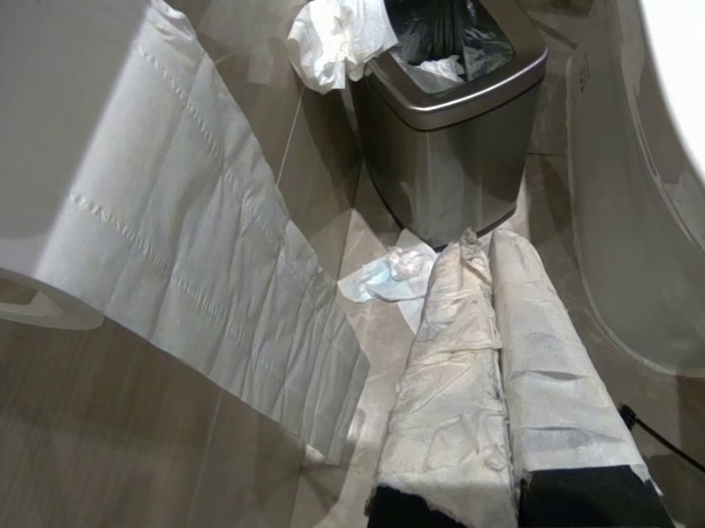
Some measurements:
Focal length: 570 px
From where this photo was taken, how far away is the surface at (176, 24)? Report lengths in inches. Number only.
8.0

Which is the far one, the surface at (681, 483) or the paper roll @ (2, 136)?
surface at (681, 483)

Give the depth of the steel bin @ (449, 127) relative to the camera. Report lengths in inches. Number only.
23.0

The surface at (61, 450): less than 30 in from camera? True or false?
True.

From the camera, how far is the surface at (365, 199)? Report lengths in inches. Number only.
35.0

